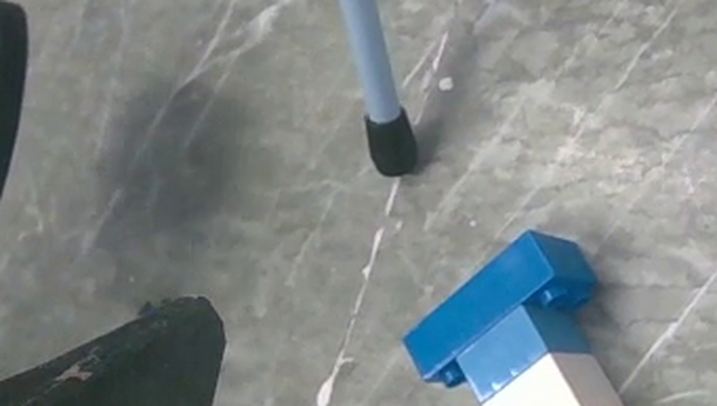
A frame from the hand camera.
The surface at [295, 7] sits eighteen inches from the camera.
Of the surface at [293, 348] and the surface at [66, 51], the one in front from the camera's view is the surface at [293, 348].
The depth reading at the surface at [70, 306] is twenty-one inches.
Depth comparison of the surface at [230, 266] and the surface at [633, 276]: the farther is the surface at [230, 266].
